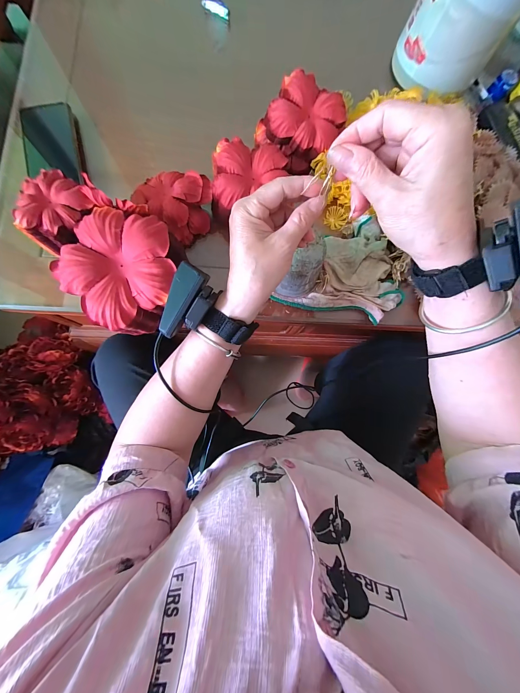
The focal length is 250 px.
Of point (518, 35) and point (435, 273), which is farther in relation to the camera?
point (518, 35)

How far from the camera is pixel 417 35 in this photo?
398 millimetres

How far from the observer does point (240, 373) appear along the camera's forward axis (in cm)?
90.5

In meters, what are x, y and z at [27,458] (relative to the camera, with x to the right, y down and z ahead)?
(-0.652, 0.315, 0.707)

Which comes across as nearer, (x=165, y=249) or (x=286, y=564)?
(x=286, y=564)

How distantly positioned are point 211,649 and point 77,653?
0.07 meters

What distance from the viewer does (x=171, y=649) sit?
13.4 cm

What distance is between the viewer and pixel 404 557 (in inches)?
6.47

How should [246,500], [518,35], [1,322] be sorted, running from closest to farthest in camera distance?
[246,500] → [518,35] → [1,322]

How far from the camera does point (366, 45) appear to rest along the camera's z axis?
0.71 meters

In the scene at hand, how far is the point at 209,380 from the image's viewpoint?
277 millimetres

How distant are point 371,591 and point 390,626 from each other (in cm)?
1.6

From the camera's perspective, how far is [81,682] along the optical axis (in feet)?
0.40

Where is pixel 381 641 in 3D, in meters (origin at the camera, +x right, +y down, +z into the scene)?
(0.064, 0.156, 0.134)

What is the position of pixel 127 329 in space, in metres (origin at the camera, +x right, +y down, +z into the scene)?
(-0.157, -0.021, 0.298)

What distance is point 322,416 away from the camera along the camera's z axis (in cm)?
50.2

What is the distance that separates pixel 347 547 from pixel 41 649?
7.27 inches

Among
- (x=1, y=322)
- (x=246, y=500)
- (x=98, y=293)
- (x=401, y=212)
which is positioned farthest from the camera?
(x=1, y=322)

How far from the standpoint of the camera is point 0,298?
1.167 feet

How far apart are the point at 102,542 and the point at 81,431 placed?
0.71m

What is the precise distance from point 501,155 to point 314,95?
31.4cm

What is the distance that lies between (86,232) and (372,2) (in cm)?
98.2

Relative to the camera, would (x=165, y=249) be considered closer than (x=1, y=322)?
Yes
